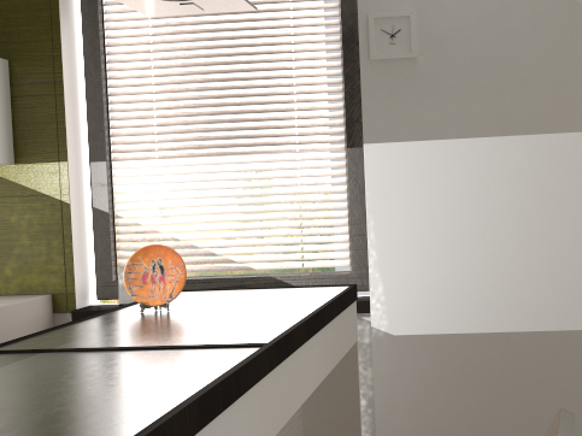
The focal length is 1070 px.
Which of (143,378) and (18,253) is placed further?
(18,253)

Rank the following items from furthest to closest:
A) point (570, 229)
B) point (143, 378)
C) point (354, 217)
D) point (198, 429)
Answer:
point (354, 217) → point (570, 229) → point (143, 378) → point (198, 429)

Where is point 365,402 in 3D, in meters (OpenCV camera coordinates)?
(0.31, 0.75, 4.33)

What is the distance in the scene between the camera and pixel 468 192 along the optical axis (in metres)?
4.13

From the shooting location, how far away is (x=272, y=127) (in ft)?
15.0

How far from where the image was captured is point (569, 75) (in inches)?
159

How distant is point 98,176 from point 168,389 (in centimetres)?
300

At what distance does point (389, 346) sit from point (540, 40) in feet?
4.34

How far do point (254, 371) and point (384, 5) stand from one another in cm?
243

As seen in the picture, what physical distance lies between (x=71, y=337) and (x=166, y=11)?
1033 mm

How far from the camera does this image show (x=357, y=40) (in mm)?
4454

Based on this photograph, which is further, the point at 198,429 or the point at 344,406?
the point at 344,406

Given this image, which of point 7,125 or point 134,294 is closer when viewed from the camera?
point 134,294

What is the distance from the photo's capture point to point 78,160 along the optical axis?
4650 mm

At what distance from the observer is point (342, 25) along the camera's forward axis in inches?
176

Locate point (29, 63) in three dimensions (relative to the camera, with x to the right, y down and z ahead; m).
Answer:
(-1.08, -0.64, 4.55)

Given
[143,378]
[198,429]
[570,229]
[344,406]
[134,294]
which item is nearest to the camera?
[198,429]

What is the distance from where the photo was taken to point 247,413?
6.58ft

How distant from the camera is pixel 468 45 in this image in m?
4.11

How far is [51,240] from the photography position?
4.55m

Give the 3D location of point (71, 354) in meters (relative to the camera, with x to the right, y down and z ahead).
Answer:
(-0.46, 0.29, 2.27)

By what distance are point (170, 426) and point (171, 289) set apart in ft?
5.25

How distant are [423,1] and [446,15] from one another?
0.10 m
